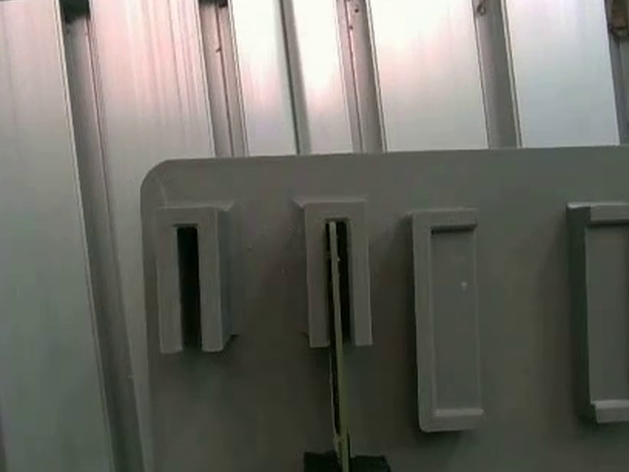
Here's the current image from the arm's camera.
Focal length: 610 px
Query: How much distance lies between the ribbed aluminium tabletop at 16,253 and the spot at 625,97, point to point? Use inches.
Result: 7.3 in.
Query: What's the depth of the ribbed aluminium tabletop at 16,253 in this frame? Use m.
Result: 0.174 m.
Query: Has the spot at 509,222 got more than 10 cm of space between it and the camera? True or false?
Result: True.
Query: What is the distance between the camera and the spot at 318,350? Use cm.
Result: 16.8 cm.
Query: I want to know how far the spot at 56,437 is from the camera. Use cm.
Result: 17.3 cm.
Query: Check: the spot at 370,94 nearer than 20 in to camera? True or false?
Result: True.
